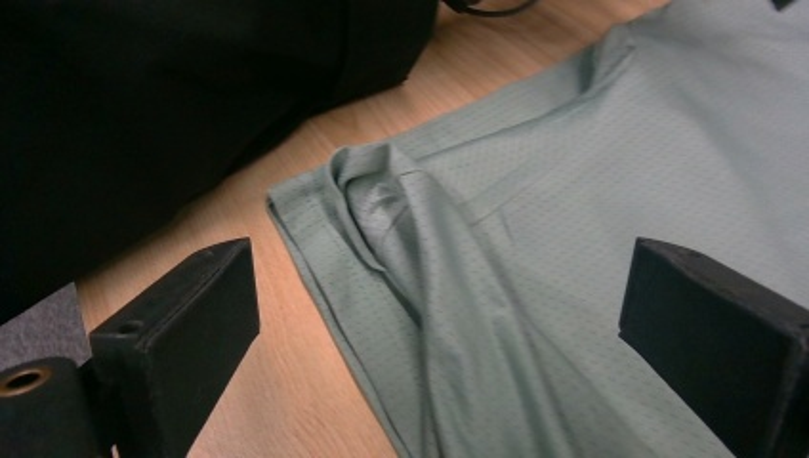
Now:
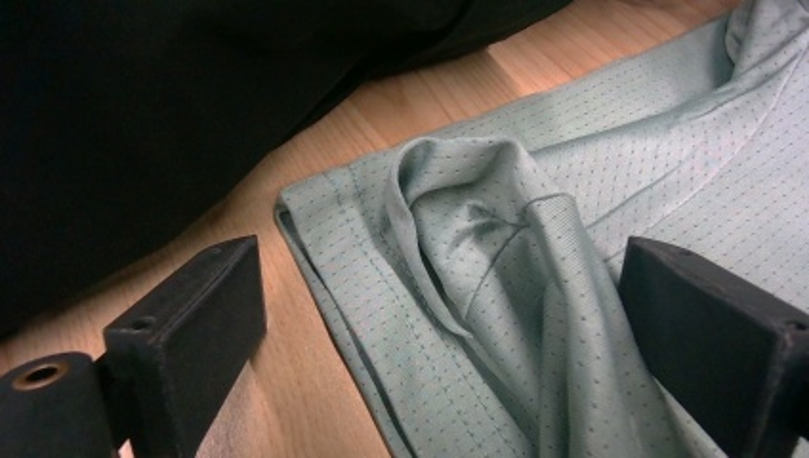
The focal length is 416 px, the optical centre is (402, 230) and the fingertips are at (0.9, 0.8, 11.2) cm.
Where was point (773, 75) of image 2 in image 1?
[606, 87]
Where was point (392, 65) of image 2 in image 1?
[328, 100]
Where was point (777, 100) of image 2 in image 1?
[605, 104]
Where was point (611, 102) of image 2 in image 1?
[500, 113]
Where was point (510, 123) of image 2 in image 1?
[425, 134]
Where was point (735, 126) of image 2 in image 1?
[576, 124]
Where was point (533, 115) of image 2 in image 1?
[443, 128]
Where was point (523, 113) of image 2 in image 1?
[436, 127]
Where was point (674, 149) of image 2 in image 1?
[533, 143]
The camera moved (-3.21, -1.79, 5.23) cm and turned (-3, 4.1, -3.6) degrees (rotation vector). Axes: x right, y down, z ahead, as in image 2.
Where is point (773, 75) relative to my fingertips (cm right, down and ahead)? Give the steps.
Match in image 1: (606, 87)
Lens distortion: small
With the camera's turn undone = (606, 87) rotated by (3, -4.1, 3.6) degrees = (583, 79)
Parallax in x = 583 - 773 = -190 px
Pixels from centre = 583 - 402 = 181 px
Depth = (focal length * move right - pixels from centre * move ahead) / parallax = (416 * (-3.21) - 181 * 5.23) / (-190) = (-1335.36 - 946.63) / (-190) = -2281.99 / (-190) = 12.0 cm
Right of the camera = (x - centre x) * depth / focal length = (773 - 402) * 12.0 / 416 = 10.7 cm
Down from the camera = (y - centre y) * depth / focal length = (75 - 230) * 12.0 / 416 = -4.5 cm
Offset = (right, down, depth) - fingertips = (10.7, -4.5, 12.0) - (0.9, 0.8, 11.2) = (9.8, -5.3, 0.8) cm
Would closing now pinch that exact spot? no
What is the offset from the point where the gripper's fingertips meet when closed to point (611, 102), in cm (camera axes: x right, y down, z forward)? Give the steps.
Match in image 1: (500, 113)
Lens distortion: small
With the camera's turn undone = (500, 113) rotated by (3, -4.1, 3.6) degrees = (478, 97)
Parallax in x = 478 - 611 = -133 px
Pixels from centre = 478 - 402 = 76 px
Depth = (focal length * move right - pixels from centre * move ahead) / parallax = (416 * (-3.21) - 76 * 5.23) / (-133) = (-1335.36 - 397.48) / (-133) = -1732.84 / (-133) = 13.0 cm
Right of the camera = (x - centre x) * depth / focal length = (611 - 402) * 13.0 / 416 = 6.5 cm
Down from the camera = (y - centre y) * depth / focal length = (102 - 230) * 13.0 / 416 = -4.0 cm
Offset = (right, down, depth) - fingertips = (6.5, -4.0, 13.0) - (0.9, 0.8, 11.2) = (5.6, -4.8, 1.8) cm
Would closing now pinch that exact spot? no
